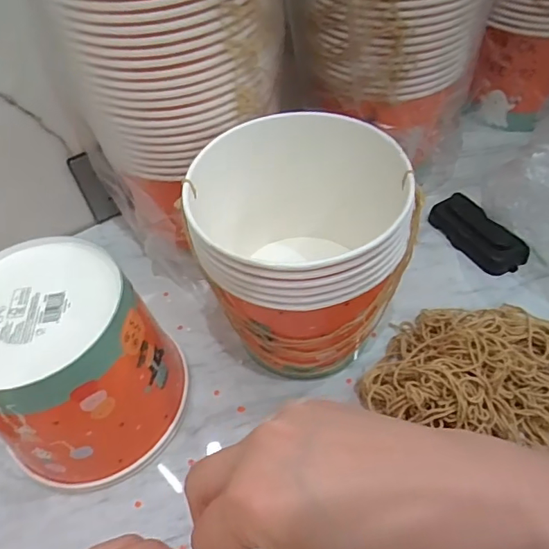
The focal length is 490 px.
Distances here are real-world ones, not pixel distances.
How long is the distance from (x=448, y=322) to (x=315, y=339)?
5.17 inches

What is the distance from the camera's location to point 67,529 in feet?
1.234

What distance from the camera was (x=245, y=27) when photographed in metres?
0.365

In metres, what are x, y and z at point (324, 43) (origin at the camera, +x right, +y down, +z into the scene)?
(0.048, -0.222, 0.471)

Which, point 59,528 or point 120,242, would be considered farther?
point 120,242

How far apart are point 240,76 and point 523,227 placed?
0.285 metres

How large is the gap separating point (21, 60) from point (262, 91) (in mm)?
227

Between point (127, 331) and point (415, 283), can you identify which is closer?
point (127, 331)

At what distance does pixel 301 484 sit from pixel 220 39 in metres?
0.311

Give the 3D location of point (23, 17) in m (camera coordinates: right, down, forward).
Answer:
(-0.219, -0.224, 0.428)

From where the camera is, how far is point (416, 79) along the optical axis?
1.521 ft

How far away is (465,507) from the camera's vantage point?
6.75 inches

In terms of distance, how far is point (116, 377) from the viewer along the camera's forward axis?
0.345 meters

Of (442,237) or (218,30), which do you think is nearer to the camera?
(218,30)

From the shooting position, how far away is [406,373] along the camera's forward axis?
391mm

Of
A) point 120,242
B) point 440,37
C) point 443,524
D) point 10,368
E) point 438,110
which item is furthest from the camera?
point 120,242

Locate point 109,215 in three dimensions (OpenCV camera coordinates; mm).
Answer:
(-201, -71, 595)

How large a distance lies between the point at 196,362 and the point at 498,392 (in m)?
0.260

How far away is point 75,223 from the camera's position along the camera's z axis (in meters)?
0.576

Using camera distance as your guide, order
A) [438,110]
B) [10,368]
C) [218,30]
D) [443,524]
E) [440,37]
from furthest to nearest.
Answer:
[438,110] > [440,37] > [218,30] > [10,368] > [443,524]

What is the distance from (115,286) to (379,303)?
202 mm

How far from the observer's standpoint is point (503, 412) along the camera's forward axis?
0.379 metres

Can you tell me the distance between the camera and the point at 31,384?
30.7 cm
